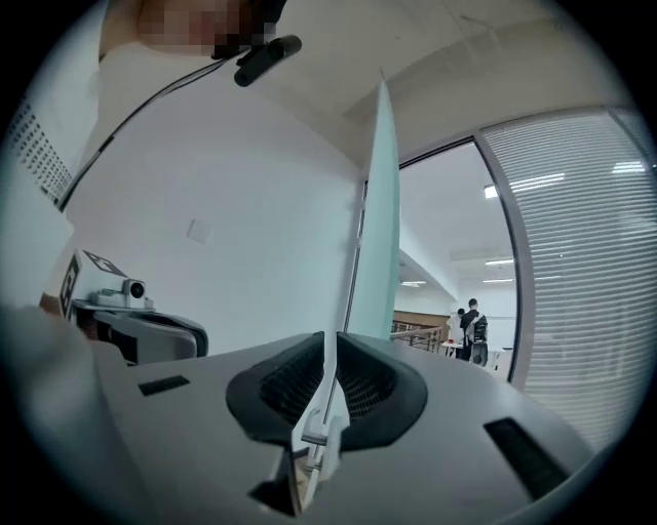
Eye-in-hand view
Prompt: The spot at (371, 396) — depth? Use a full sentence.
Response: The camera sees the spot at (371, 396) at a depth of 65 millimeters.

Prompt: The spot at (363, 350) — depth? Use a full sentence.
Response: The camera sees the spot at (363, 350) at a depth of 76 millimeters.

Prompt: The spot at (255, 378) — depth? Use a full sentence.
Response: The camera sees the spot at (255, 378) at a depth of 51 millimeters.

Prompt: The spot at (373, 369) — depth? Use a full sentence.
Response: The camera sees the spot at (373, 369) at a depth of 67 millimeters.

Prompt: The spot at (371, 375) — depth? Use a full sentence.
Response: The camera sees the spot at (371, 375) at a depth of 67 millimeters.

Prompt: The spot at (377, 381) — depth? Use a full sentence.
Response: The camera sees the spot at (377, 381) at a depth of 63 millimeters.

